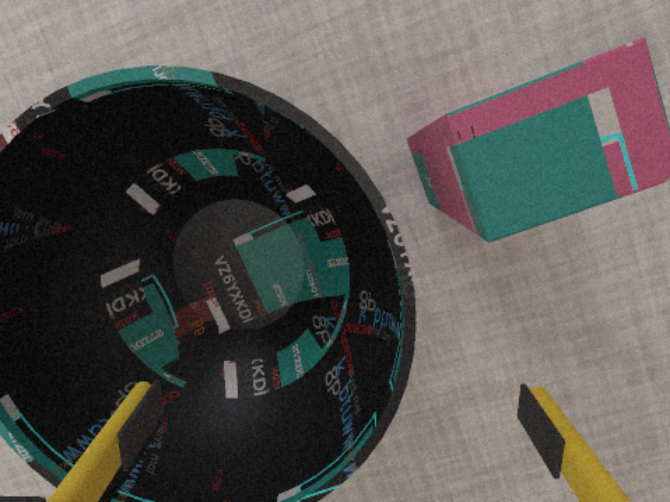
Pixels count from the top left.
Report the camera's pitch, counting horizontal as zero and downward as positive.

78 deg.

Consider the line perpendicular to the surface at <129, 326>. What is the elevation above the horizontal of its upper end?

40 deg.

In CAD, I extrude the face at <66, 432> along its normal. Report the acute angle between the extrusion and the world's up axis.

78 deg.

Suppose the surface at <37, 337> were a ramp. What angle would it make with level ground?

70 deg.

